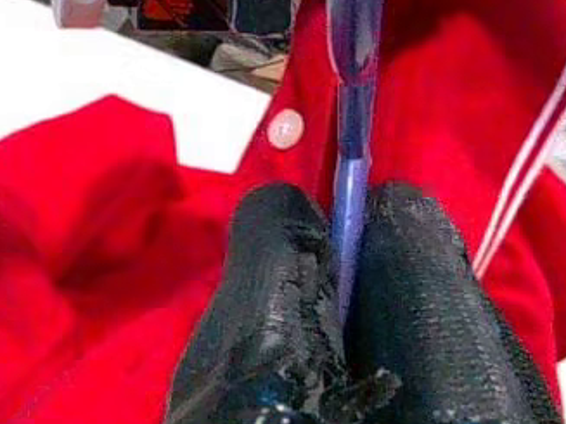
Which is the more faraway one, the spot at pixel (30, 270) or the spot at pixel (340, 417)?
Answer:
the spot at pixel (30, 270)
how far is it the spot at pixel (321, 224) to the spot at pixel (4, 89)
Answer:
20.3 inches
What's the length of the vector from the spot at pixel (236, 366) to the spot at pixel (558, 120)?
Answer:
5.9 inches
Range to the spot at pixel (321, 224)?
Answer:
3.2 inches
